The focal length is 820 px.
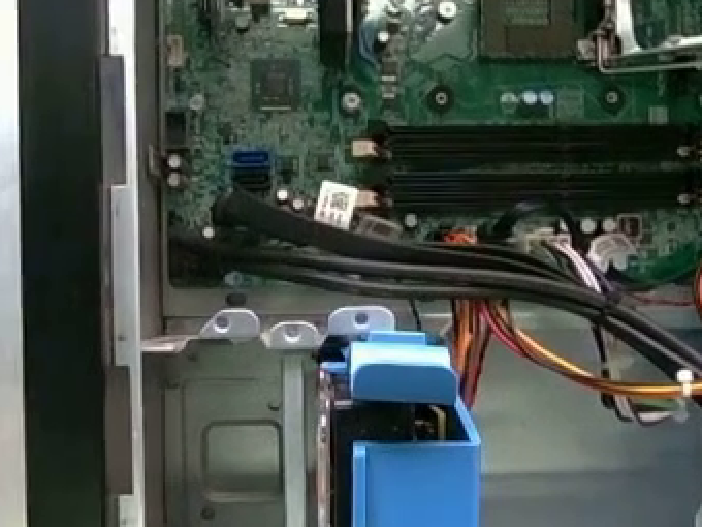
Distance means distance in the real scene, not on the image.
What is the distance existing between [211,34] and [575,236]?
0.177 metres

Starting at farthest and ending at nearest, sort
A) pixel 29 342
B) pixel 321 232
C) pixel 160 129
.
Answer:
pixel 160 129, pixel 321 232, pixel 29 342

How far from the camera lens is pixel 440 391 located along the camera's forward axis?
0.131 metres

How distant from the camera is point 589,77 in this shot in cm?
36.2

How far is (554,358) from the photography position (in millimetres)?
285

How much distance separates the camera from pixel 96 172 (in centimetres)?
19.6

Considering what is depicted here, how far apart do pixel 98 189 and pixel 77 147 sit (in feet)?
0.036

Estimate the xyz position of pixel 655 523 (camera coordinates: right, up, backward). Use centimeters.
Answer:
(14.0, -12.0, -36.8)

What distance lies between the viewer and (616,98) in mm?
361

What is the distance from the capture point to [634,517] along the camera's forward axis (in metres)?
0.368

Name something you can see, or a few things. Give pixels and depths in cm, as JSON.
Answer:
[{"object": "disk", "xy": [411, 494], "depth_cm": 12.8}]

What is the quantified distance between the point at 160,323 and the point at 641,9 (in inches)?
9.82

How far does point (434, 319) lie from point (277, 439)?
0.104 m

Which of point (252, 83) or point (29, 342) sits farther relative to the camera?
point (252, 83)

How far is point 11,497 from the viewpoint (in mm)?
358

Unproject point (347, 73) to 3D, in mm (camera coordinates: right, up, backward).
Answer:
(-1, 81, -358)

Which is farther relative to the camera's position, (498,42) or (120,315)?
(498,42)

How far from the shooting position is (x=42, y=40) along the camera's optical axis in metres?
0.197
